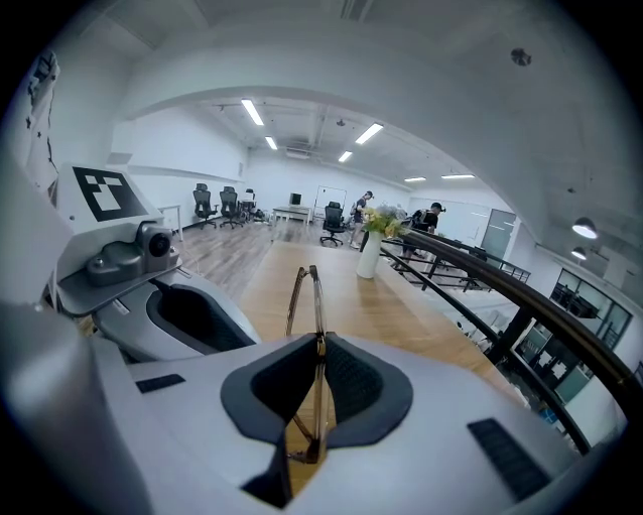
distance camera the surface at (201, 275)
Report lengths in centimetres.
Roughly 161.8 centimetres from the viewpoint.
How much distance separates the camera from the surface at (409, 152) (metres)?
Close to 3.650 metres.
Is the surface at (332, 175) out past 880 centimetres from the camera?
No
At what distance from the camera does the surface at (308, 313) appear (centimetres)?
Maybe 43.5 centimetres.
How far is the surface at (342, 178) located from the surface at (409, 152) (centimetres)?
Roughly 253.1 centimetres.
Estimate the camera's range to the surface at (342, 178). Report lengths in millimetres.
Approximately 5352 millimetres.
